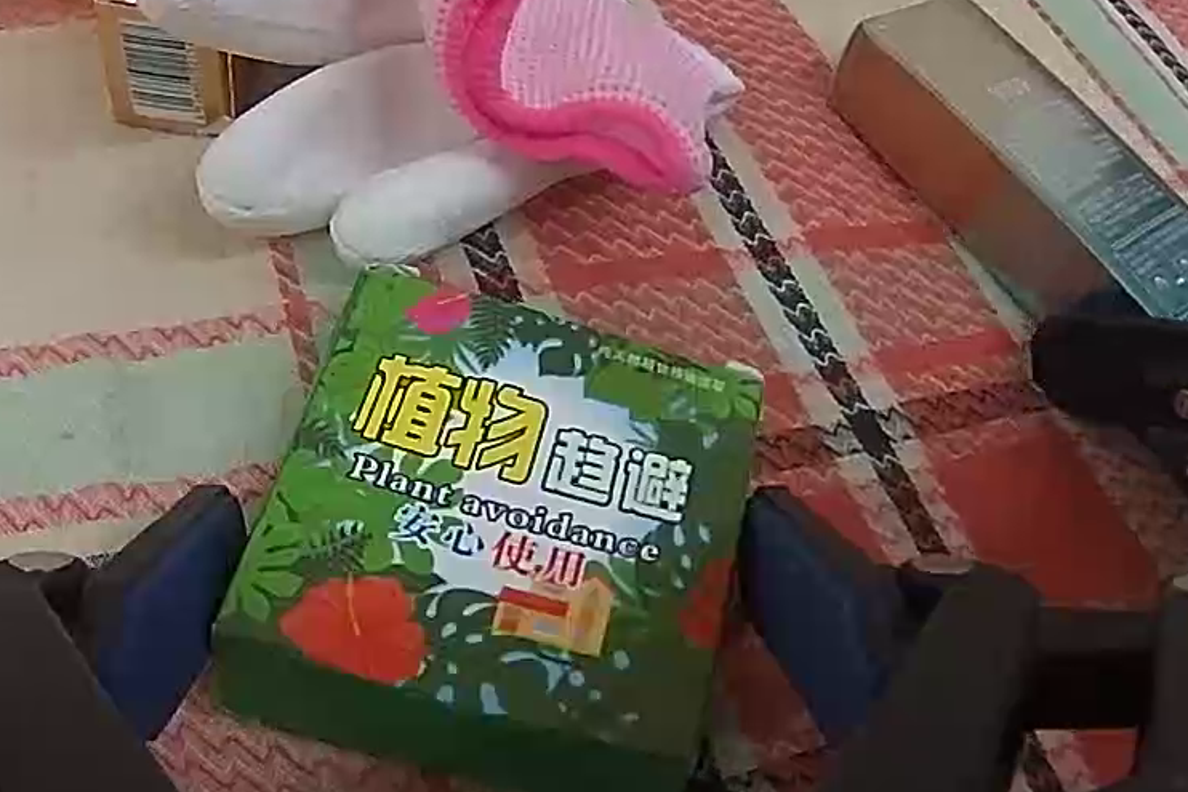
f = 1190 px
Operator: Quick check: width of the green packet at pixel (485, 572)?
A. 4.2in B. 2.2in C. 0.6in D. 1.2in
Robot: B.
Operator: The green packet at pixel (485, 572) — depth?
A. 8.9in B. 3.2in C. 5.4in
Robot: C.
